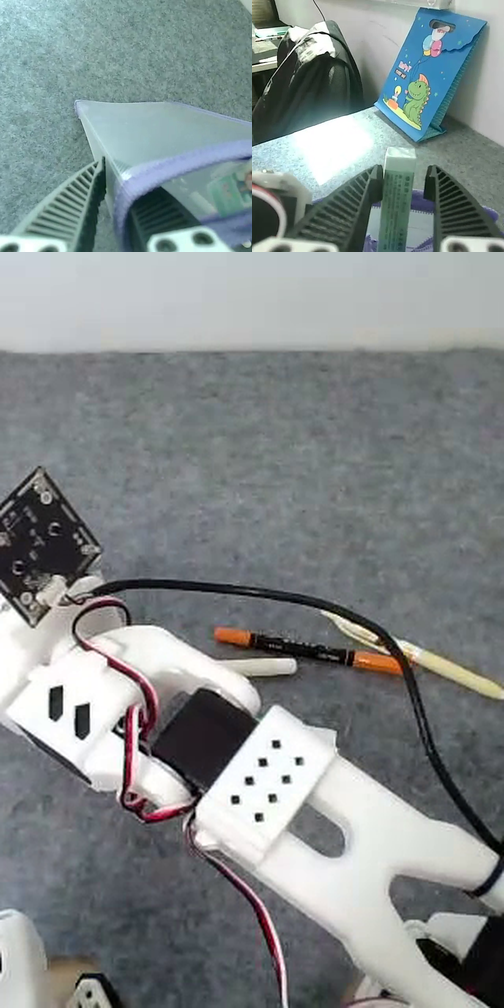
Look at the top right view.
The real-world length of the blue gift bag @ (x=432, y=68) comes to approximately 10.8 inches.
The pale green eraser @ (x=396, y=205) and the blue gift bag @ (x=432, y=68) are 16.7 inches apart.
